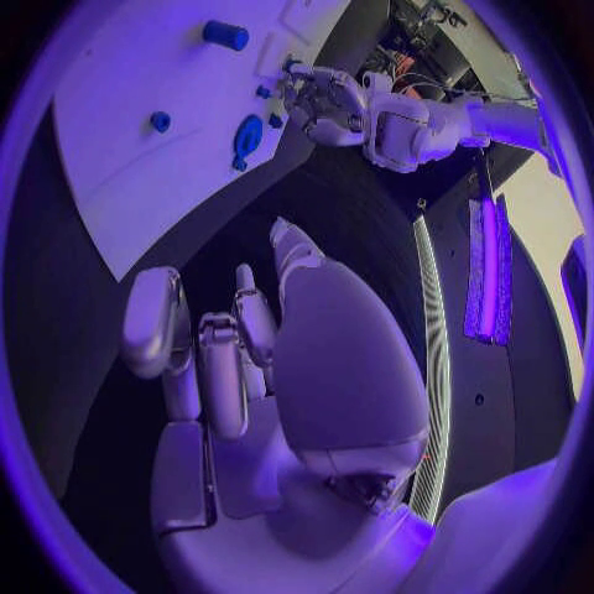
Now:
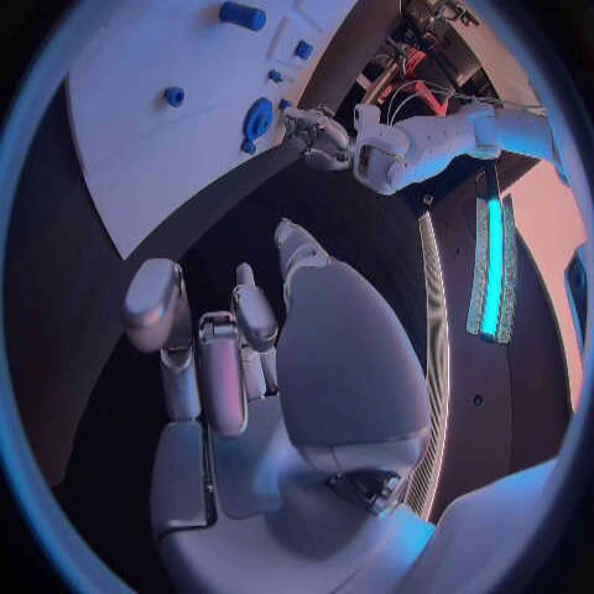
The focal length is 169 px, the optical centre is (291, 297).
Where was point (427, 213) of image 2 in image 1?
[421, 217]
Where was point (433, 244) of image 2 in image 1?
[428, 247]
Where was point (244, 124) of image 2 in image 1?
[234, 141]
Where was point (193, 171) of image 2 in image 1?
[184, 192]
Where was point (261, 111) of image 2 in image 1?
[251, 128]
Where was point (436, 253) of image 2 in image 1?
[431, 256]
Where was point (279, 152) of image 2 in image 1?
[271, 166]
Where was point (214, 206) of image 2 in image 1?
[207, 223]
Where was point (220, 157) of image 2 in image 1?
[211, 176]
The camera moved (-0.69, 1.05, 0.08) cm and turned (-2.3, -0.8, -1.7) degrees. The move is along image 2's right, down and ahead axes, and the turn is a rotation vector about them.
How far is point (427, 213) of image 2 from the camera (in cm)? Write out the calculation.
In image 1: (421, 217)
Lens distortion: too large to triangulate
Depth ≈ 202.2 cm
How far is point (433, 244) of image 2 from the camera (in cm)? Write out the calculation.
In image 1: (428, 247)
Lens distortion: too large to triangulate
Depth ≈ 170.8 cm
